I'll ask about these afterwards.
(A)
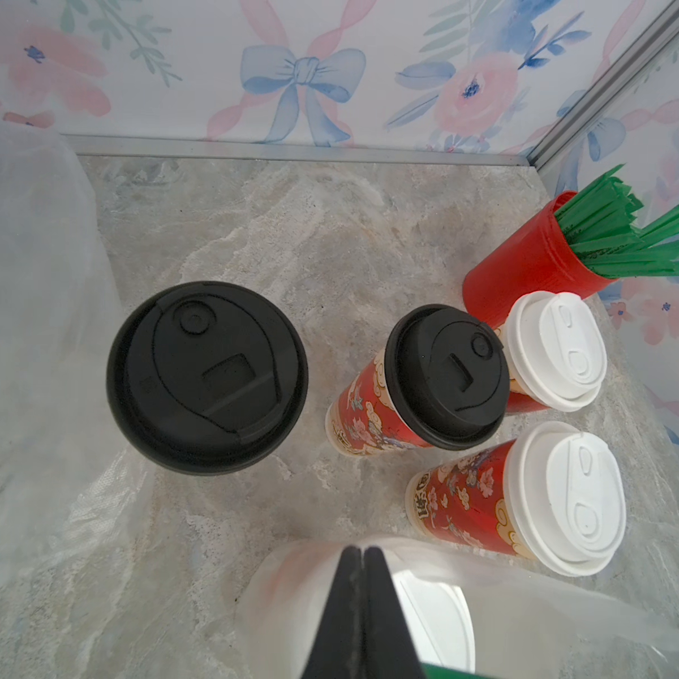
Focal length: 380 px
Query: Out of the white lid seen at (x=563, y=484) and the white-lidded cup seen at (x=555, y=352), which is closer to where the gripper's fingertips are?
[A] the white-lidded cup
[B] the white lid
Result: B
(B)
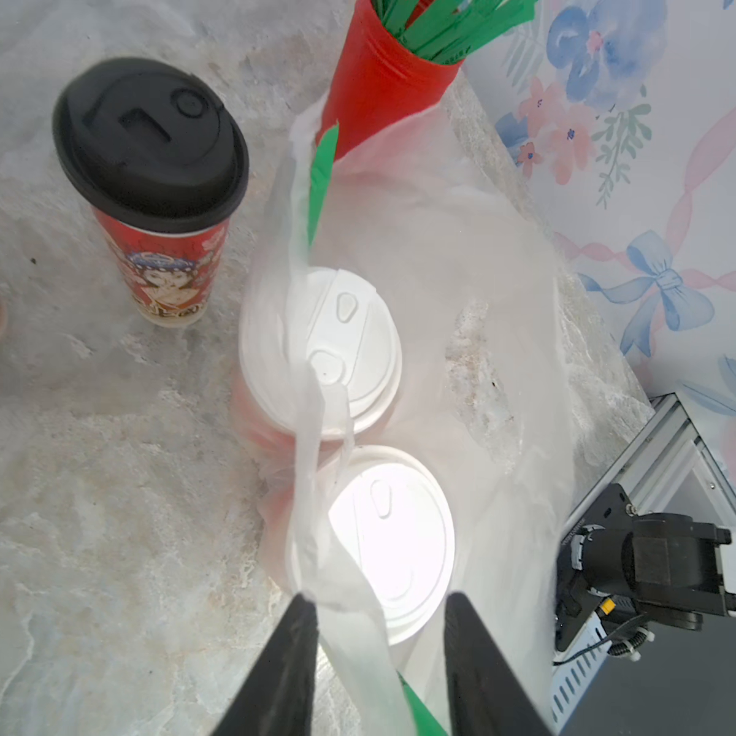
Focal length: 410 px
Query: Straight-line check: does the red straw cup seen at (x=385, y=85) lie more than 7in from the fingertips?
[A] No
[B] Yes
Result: B
